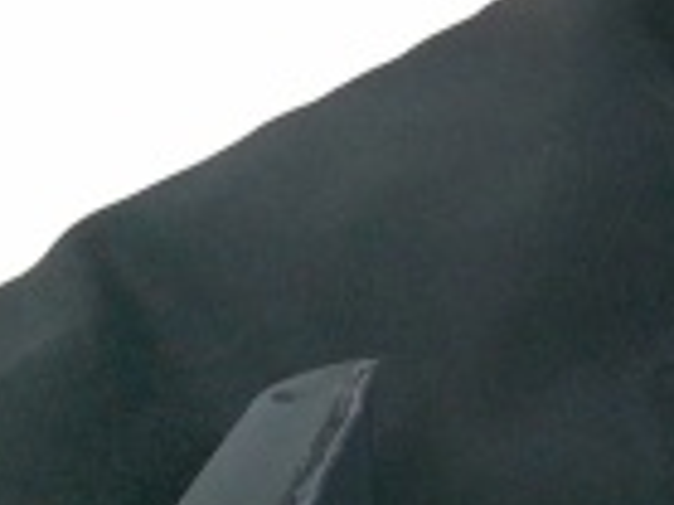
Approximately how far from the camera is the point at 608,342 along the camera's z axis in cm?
14.7

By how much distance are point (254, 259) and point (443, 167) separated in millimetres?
34

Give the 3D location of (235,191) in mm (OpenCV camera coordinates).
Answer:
(-15, -9, 173)

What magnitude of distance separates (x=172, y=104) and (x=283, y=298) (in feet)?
0.214

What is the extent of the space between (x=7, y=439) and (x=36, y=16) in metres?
0.114

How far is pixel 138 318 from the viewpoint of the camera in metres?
0.155

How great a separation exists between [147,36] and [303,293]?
3.37 inches

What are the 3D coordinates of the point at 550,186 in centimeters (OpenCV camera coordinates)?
(3.3, -1.0, 16.4)

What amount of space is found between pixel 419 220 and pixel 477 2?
0.087 m

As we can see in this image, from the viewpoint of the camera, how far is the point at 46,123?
0.206 metres

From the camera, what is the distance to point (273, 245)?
0.546 feet

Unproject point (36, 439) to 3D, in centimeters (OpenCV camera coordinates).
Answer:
(-3.6, 2.3, 13.6)

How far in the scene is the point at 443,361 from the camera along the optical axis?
0.146 metres

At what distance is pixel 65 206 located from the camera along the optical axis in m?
0.193

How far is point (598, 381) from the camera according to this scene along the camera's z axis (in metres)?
0.142

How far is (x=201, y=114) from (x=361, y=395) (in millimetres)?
119

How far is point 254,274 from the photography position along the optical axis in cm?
16.3

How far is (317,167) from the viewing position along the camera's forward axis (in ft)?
0.575
